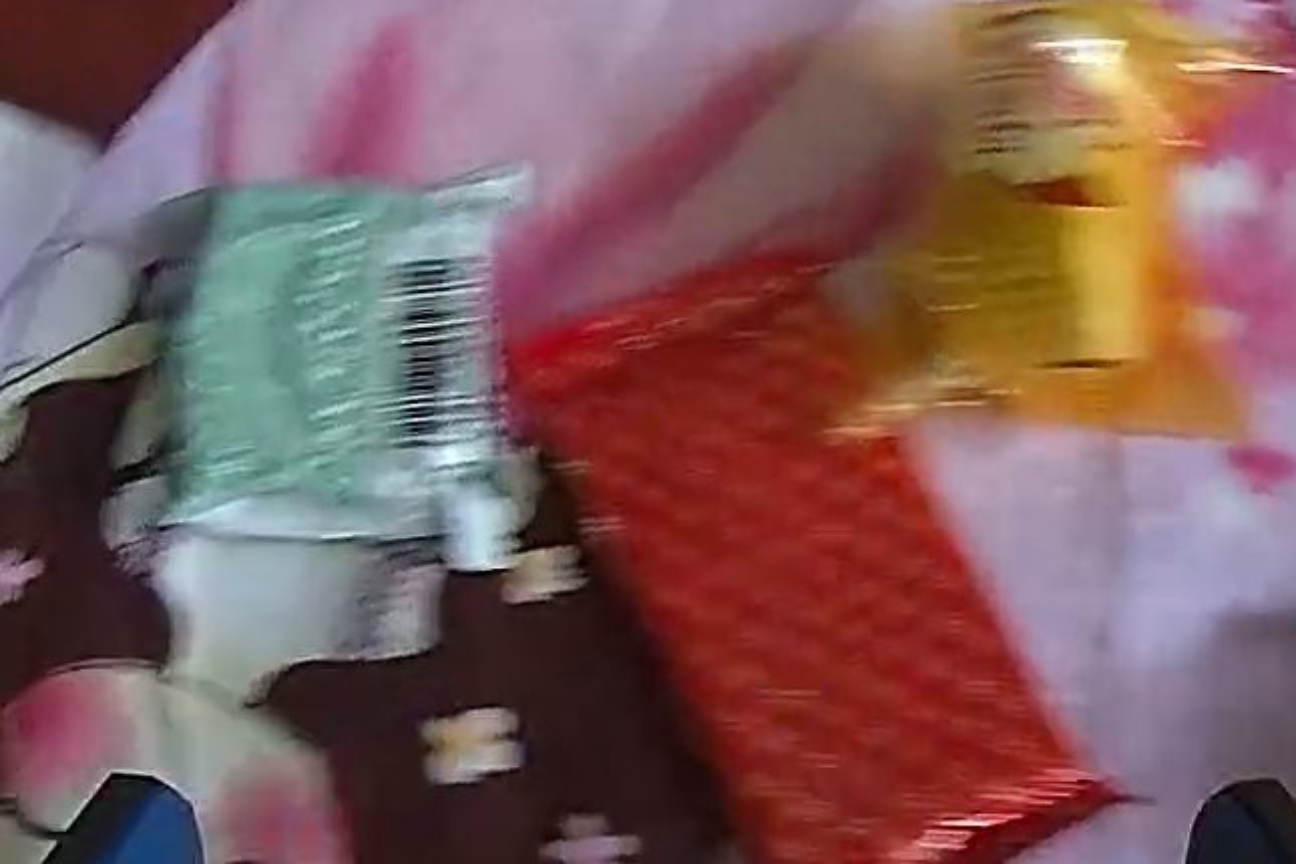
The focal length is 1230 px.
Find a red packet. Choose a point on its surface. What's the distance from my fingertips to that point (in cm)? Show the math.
Where the fingertips would meet: at (684, 767), depth ≈ 13.1 cm
Red packet: at (812, 589), depth ≈ 19.4 cm
Forward = object depth - fingertip depth = 19.4 - 13.1 = 6.3 cm
Right of the fingertips ≈ 2.0 cm
Down from the fingertips ≈ -1.2 cm
Distance = √(forward² + right² + down²) = √(6.3² + 2.0² + (-1.2)²) = 6.7 cm
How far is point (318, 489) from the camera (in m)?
0.182
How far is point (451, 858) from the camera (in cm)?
18.2
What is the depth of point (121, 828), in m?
0.095
